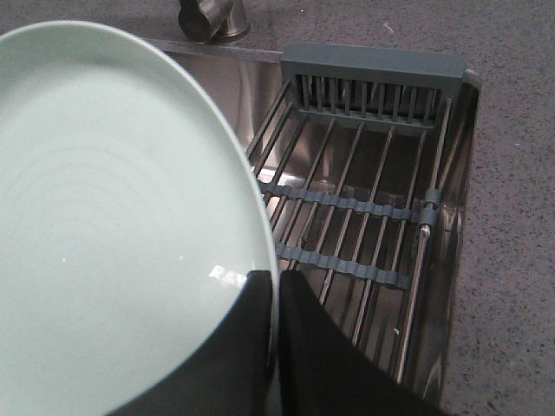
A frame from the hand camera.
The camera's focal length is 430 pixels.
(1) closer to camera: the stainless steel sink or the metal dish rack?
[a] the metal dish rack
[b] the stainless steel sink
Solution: [b]
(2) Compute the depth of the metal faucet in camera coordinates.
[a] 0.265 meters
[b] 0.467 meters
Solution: [b]
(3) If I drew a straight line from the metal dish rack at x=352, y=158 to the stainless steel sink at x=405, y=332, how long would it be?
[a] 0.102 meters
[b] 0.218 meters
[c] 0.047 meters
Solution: [b]
